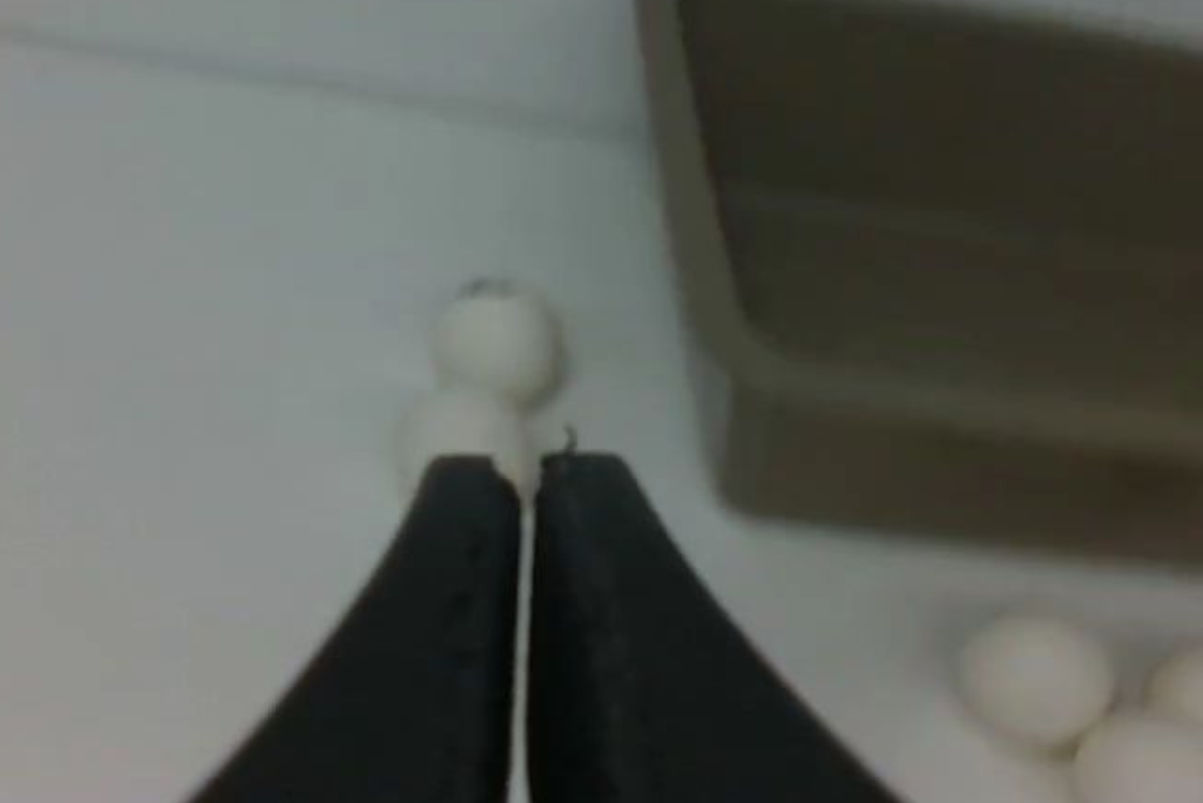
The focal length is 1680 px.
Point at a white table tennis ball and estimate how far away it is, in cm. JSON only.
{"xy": [1038, 673], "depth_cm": 45.9}
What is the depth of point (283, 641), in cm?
45.0
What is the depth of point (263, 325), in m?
0.547
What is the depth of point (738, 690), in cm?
8.4
